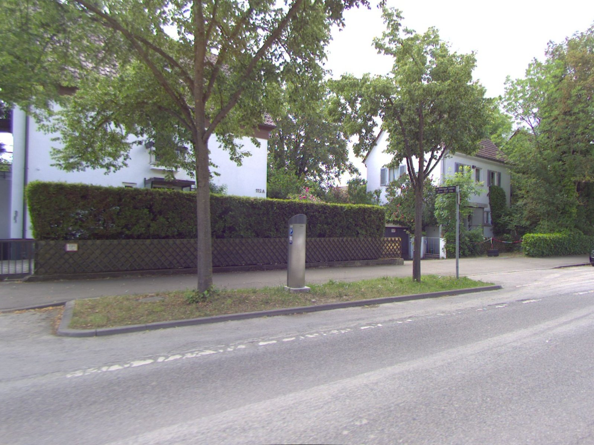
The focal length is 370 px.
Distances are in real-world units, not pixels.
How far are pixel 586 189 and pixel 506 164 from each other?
5607mm

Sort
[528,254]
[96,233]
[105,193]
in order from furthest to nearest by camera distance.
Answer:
[528,254]
[96,233]
[105,193]

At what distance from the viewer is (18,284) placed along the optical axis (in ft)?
27.2

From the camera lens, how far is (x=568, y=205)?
21.9 metres

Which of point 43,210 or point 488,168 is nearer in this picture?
point 43,210

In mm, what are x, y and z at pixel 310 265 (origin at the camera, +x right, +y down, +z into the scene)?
(457, 1438, 12676)

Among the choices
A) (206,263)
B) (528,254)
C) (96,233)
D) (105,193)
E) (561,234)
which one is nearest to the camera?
(206,263)

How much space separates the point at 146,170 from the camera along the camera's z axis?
50.1 ft

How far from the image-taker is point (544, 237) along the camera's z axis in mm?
20638

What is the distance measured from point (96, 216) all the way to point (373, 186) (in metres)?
21.6

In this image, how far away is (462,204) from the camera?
25.3 meters

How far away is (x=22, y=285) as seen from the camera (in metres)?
8.32

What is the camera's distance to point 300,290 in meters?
8.82

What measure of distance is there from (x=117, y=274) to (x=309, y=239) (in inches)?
239

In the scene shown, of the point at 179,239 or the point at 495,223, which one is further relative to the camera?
the point at 495,223

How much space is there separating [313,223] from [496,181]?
70.3ft

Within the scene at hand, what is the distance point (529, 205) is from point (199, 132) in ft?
88.2

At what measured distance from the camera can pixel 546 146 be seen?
25.6 m

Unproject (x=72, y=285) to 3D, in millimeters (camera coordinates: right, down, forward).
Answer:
(-5095, 1379, 8405)

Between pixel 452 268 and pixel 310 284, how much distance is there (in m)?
7.24

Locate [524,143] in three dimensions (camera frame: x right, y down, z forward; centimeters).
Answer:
(1500, -499, 2374)

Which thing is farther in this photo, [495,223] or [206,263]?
[495,223]

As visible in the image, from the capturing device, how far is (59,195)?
9.12 m
